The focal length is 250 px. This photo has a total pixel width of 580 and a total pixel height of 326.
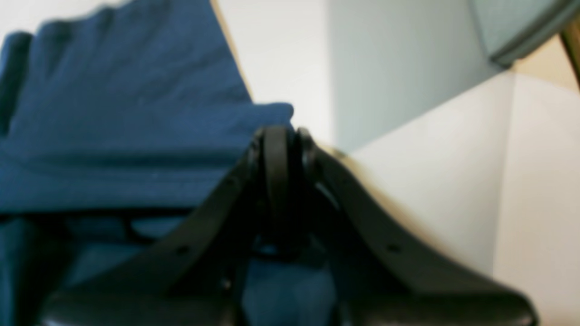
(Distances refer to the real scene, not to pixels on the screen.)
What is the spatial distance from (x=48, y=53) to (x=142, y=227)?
0.476ft

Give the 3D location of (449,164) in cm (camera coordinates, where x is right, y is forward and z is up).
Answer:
(11.0, 17.1, -0.1)

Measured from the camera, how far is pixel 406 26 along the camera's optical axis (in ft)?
0.660

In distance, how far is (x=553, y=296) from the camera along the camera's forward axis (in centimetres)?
15.2

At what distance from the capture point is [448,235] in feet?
0.515

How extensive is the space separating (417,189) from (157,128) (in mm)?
170

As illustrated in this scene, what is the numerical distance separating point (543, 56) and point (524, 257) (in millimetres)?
170

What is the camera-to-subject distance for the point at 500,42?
0.181 meters

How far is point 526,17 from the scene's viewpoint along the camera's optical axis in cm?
16.0

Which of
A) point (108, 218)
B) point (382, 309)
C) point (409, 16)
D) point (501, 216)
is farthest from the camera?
point (409, 16)

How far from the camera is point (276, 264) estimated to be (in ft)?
0.443

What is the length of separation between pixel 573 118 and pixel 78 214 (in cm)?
34.9

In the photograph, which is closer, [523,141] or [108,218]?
[108,218]

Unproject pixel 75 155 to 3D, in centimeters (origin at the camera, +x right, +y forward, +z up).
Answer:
(-12.5, 14.2, 0.4)

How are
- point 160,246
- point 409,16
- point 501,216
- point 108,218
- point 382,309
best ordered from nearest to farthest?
point 382,309 → point 160,246 → point 108,218 → point 501,216 → point 409,16

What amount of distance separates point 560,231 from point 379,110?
0.145m

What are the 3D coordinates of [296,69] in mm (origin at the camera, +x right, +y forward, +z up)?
(4, 182, 69)

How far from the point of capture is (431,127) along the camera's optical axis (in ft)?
0.582

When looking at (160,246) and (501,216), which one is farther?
(501,216)

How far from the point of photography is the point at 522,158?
17.7cm

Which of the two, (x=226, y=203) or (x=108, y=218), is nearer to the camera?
(x=226, y=203)

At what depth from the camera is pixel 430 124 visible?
178 mm

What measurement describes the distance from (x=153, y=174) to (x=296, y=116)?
9.6 centimetres
